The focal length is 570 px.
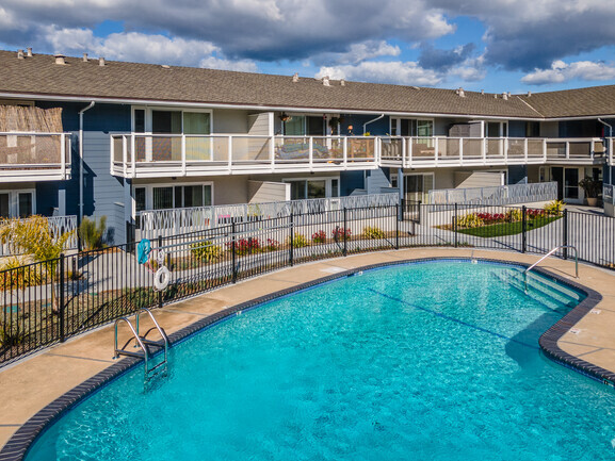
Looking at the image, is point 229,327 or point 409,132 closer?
point 229,327

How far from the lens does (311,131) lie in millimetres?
28435

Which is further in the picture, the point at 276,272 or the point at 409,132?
the point at 409,132

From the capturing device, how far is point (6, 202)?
19.9 m

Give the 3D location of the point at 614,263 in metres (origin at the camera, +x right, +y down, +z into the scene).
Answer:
(10.37, 1.12, 19.55)

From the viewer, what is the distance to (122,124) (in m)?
22.3

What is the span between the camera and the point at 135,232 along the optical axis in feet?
69.1

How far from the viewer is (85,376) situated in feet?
33.0

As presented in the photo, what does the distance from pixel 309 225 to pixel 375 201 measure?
505 cm

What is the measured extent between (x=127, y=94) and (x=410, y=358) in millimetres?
15395

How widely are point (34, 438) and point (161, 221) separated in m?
13.7

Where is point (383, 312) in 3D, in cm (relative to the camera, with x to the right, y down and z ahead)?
(205, 222, 1551)

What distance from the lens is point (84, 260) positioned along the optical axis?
20163mm

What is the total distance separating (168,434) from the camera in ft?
29.2

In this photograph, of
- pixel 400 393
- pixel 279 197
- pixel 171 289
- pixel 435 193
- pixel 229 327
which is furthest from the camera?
pixel 435 193

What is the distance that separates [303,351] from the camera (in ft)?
41.3

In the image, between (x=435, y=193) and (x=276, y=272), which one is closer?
(x=276, y=272)

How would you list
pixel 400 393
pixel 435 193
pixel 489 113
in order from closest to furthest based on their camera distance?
pixel 400 393, pixel 435 193, pixel 489 113

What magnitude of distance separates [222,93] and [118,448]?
19017 millimetres

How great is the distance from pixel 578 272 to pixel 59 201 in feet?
57.8

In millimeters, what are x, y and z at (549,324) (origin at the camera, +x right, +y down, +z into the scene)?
(6034, 2340, 14395)

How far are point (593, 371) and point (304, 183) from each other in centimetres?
1868

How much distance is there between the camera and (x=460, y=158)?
2979 centimetres
